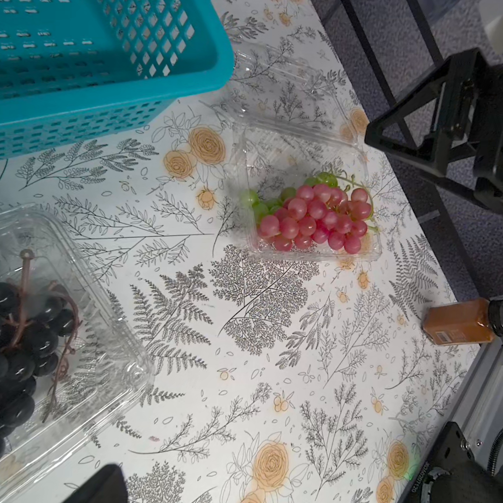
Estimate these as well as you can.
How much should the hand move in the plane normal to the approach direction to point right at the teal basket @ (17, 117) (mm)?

left: 136 millimeters, up: 82 millimeters

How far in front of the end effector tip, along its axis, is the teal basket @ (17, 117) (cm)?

about 12.7 centimeters

